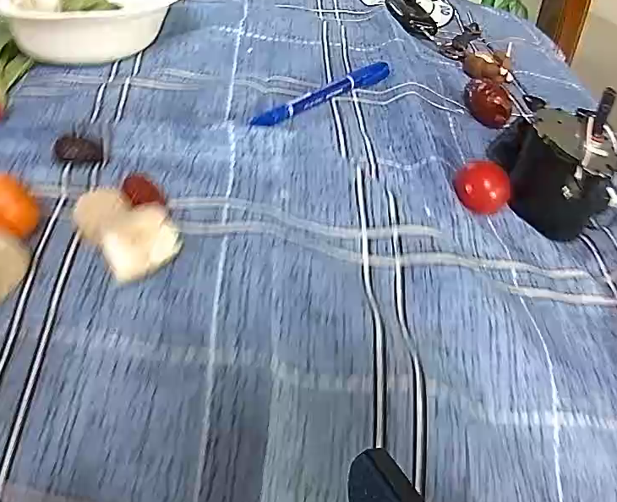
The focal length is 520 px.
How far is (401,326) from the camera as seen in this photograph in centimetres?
22.0

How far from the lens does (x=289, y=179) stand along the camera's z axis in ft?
0.907

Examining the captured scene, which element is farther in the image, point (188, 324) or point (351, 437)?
point (188, 324)

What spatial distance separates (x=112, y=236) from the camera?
20.5cm

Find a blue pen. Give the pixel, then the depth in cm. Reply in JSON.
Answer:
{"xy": [320, 95], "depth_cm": 33.7}

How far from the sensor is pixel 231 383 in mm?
191

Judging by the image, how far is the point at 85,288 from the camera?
21.2 cm

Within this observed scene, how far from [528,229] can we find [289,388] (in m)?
0.172

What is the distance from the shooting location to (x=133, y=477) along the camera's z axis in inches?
6.30

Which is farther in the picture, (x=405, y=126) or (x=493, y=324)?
(x=405, y=126)

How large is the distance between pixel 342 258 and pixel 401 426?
0.084 m

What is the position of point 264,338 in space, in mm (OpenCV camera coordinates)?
(-17, 35, 207)

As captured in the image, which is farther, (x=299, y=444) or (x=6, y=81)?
(x=6, y=81)

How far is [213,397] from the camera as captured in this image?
0.186 meters

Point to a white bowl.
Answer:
(88,4)

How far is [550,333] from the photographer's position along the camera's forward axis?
23.1 centimetres

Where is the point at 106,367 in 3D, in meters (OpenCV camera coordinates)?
(-0.078, 0.045, 0.187)

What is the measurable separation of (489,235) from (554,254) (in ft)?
0.137

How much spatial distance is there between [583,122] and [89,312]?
0.291 metres

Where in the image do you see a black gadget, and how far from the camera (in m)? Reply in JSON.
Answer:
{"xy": [557, 182], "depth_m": 0.257}
